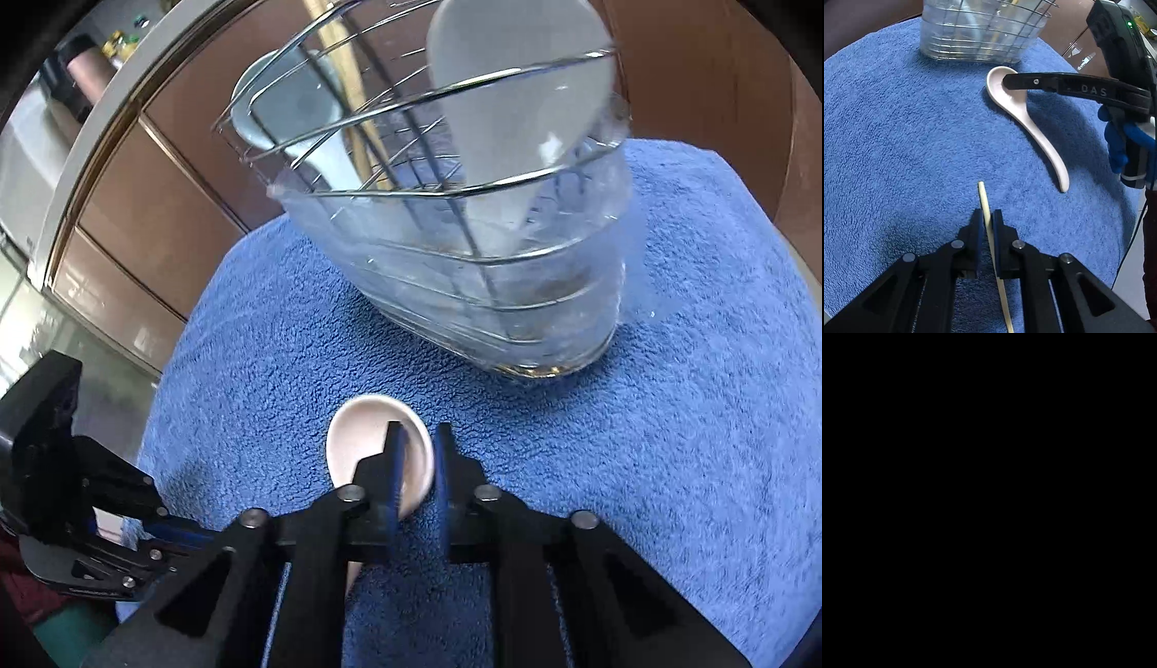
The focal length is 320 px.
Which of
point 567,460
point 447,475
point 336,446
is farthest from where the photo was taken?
point 336,446

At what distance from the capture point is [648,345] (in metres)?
0.122

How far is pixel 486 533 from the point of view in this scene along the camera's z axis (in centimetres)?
6.9

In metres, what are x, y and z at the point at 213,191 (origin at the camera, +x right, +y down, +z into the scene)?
(-0.267, -0.208, 0.310)

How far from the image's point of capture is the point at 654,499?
3.58 inches

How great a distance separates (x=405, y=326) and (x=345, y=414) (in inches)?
2.31

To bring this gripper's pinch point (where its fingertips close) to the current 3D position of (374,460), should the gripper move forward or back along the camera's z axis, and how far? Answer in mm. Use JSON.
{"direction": "back", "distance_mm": 32}

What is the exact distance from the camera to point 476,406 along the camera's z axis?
0.475 feet

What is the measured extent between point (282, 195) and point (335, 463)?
0.122 metres

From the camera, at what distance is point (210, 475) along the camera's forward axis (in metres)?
0.194

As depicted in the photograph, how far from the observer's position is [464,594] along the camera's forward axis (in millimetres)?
103

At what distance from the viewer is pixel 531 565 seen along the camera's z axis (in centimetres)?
5.2

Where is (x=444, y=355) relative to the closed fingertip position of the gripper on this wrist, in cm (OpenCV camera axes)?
(1.3, -3.4, 3.6)

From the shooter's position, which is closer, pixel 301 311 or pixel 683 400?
pixel 683 400

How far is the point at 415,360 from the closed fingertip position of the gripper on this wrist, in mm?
52

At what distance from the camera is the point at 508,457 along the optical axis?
0.417 feet

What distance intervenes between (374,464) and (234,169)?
1.286 ft

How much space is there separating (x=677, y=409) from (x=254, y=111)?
218 mm

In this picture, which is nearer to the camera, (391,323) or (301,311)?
(391,323)

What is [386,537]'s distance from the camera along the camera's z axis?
66 mm

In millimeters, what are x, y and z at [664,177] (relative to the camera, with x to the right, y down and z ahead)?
(189, -132, 161)

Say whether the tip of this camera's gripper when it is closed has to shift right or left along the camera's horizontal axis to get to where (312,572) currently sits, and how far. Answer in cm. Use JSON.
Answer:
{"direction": "left", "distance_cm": 2.3}

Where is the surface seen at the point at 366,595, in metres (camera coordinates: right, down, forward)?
(-0.024, 0.115, 0.115)

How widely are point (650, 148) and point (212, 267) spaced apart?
0.584 meters

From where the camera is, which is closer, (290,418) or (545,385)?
(545,385)

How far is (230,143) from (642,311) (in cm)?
42.6

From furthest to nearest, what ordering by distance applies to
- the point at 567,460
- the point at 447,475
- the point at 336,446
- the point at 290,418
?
1. the point at 290,418
2. the point at 336,446
3. the point at 567,460
4. the point at 447,475
